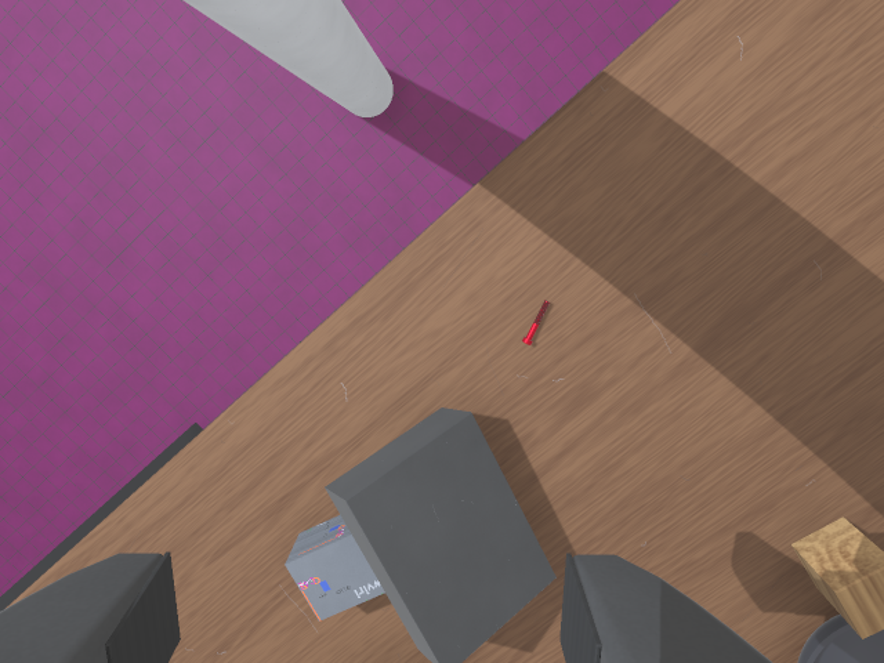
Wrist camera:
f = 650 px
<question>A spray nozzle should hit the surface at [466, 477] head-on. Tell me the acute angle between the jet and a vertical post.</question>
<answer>approximately 31 deg</answer>
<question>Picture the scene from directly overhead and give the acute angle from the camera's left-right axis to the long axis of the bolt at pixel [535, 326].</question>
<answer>approximately 65 deg</answer>
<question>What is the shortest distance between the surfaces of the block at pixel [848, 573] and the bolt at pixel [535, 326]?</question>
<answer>approximately 22.0 cm</answer>
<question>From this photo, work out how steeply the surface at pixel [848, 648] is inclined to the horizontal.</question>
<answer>approximately 0 deg</answer>
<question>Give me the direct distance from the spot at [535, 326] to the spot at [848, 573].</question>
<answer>approximately 23.4 cm</answer>
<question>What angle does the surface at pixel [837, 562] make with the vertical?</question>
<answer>approximately 0 deg</answer>
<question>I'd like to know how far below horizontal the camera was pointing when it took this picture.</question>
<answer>approximately 77 deg</answer>
